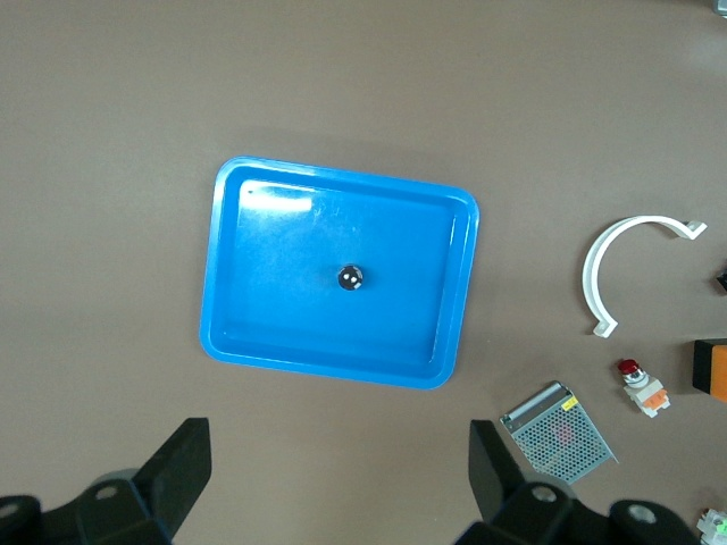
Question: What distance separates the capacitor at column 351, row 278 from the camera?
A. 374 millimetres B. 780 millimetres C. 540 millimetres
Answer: C

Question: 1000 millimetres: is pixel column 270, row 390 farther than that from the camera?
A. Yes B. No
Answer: B

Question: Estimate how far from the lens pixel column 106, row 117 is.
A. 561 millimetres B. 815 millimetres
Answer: A

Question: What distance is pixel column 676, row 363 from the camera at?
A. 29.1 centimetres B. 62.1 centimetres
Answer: B

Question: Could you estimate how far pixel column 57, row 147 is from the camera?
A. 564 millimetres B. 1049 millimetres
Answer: A

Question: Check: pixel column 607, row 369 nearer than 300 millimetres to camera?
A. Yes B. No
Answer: B

